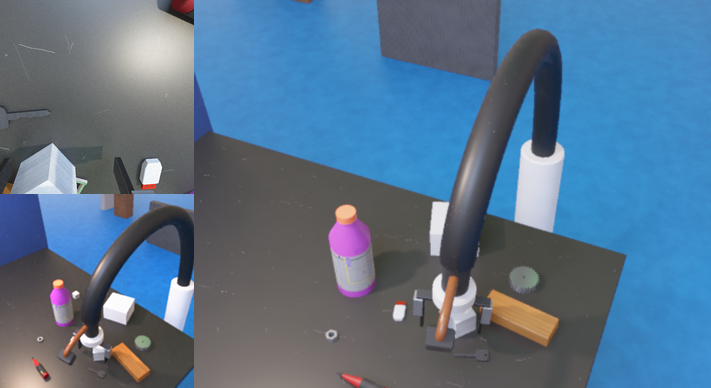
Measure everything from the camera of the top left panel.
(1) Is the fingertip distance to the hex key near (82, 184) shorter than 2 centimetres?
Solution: No
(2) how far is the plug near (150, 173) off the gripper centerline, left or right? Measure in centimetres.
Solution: I'd say 8.3 centimetres to the right.
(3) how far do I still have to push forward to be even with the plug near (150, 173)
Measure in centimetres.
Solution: The plug near (150, 173): 1.2 centimetres.
